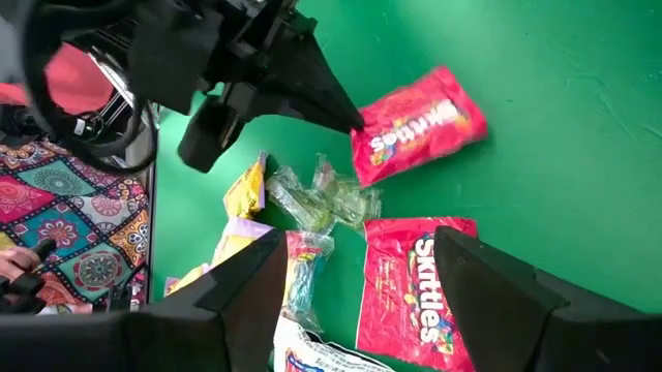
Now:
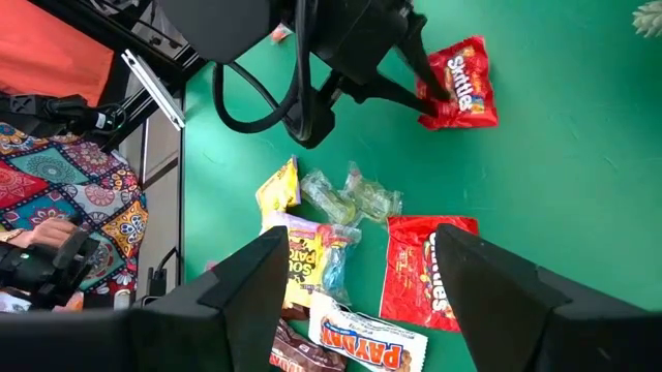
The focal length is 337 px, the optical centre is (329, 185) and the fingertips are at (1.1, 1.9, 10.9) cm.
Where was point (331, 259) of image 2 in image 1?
[298, 275]
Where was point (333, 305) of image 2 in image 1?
[299, 333]
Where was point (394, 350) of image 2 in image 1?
out of view
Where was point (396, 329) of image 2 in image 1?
[375, 366]
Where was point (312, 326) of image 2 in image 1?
[277, 358]
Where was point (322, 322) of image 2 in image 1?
[286, 356]
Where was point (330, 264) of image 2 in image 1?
[296, 280]
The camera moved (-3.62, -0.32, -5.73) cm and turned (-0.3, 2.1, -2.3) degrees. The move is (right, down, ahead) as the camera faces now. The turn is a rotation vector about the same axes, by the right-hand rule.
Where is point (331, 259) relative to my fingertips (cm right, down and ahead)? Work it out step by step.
In image 1: (298, 275)
Lens distortion: small
Without the rotation = (298, 275) rotated by (0.3, -2.1, 2.3) degrees = (282, 272)
Disparity in x = 282 - 331 = -49 px
Pixels from centre = 282 - 329 = -47 px
Depth = (focal length * move right - pixels from centre * move ahead) / disparity = (337 * (-3.62) - (-47) * (-5.73)) / (-49) = (-1219.94 - 269.31) / (-49) = -1489.25 / (-49) = 30.4 cm
Right of the camera = (x - centre x) * depth / focal length = (331 - 329) * 30.4 / 337 = 0.2 cm
Down from the camera = (y - centre y) * depth / focal length = (259 - 185) * 30.4 / 337 = 6.7 cm
Offset = (right, down, depth) - fingertips = (0.2, 6.7, 30.4) - (1.1, 1.9, 10.9) = (-0.9, 4.8, 19.5) cm
Would the fingertips close on that exact spot? no
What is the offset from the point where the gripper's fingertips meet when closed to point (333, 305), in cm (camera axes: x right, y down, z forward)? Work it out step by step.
In image 1: (299, 333)
Lens distortion: small
Without the rotation = (299, 333) rotated by (0.3, -2.1, 2.3) degrees = (281, 330)
Disparity in x = 281 - 333 = -52 px
Pixels from centre = 281 - 329 = -48 px
Depth = (focal length * move right - pixels from centre * move ahead) / disparity = (337 * (-3.62) - (-48) * (-5.73)) / (-52) = (-1219.94 - 275.04) / (-52) = -1494.98 / (-52) = 28.7 cm
Right of the camera = (x - centre x) * depth / focal length = (333 - 329) * 28.7 / 337 = 0.3 cm
Down from the camera = (y - centre y) * depth / focal length = (305 - 185) * 28.7 / 337 = 10.2 cm
Offset = (right, down, depth) - fingertips = (0.3, 10.2, 28.7) - (1.1, 1.9, 10.9) = (-0.8, 8.3, 17.8) cm
Would the fingertips close on that exact spot? no
